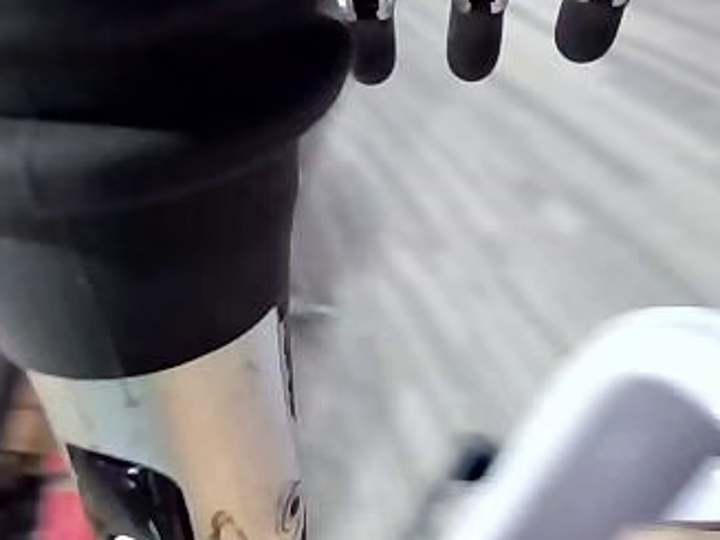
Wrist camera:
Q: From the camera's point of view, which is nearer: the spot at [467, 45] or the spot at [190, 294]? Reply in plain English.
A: Weighing the spot at [467, 45] against the spot at [190, 294] for camera distance, the nearer is the spot at [190, 294].
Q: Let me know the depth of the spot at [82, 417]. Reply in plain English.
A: The camera sees the spot at [82, 417] at a depth of 0.072 meters.
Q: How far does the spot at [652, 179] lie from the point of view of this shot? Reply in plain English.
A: The distance between the camera and the spot at [652, 179] comes out to 0.903 meters.
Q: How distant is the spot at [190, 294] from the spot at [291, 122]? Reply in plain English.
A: The distance from the spot at [291, 122] to the spot at [190, 294] is 0.020 meters.
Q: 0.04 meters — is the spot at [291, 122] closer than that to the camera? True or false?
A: False
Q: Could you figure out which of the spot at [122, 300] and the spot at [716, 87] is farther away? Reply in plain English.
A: When the spot at [122, 300] and the spot at [716, 87] are compared by camera distance, the farther is the spot at [716, 87].
